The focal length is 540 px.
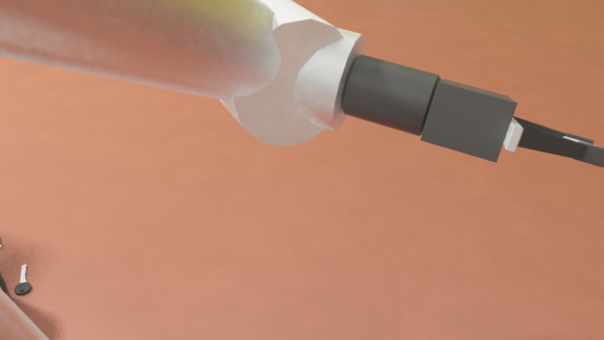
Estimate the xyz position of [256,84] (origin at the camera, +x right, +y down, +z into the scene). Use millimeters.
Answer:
(-31, -58, 368)

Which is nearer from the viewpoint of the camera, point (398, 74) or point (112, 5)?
point (112, 5)

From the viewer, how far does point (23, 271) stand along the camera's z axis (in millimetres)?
667

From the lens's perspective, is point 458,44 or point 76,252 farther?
point 458,44

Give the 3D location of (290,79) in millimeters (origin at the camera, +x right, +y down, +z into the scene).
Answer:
(-8, -65, 386)

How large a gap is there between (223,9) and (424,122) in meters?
0.164

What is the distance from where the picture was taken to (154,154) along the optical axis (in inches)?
35.32

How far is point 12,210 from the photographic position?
77.2 cm

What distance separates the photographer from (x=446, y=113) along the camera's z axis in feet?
1.172

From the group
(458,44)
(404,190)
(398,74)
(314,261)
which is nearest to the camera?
(398,74)

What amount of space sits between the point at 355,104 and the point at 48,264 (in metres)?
0.490

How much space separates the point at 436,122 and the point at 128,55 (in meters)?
0.202

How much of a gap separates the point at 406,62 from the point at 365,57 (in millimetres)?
866

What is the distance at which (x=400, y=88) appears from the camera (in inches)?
15.08

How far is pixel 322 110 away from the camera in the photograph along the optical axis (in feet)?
1.293

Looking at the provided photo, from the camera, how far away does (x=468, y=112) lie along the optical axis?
353mm

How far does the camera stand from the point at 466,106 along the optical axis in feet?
1.158

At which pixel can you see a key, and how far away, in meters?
(23, 285), 0.648 meters
